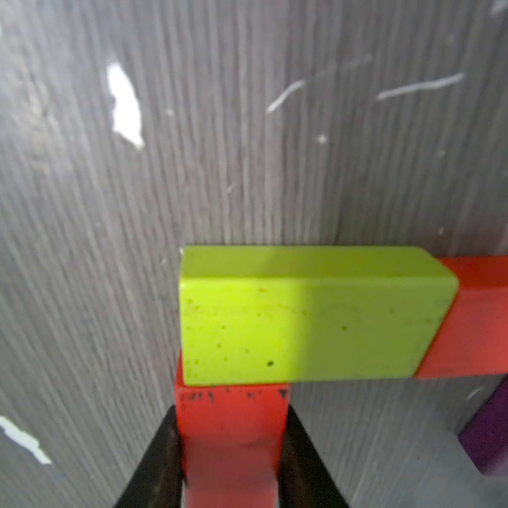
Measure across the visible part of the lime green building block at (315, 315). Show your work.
True size ~ 5.6 cm
Endpoints: (180, 315), (444, 315)
Size in pixels = 444 - 180 = 264 px
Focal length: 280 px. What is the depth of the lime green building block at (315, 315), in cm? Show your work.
Distance = focal length * true size / size in pixels = 280 * 5.6 / 264 = 5.9 cm
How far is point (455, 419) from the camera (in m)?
0.108
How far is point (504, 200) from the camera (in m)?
0.066
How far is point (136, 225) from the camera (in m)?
0.063
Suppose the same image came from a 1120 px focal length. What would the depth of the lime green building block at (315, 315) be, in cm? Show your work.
Distance = focal length * true size / size in pixels = 1120 * 5.6 / 264 = 23.8 cm
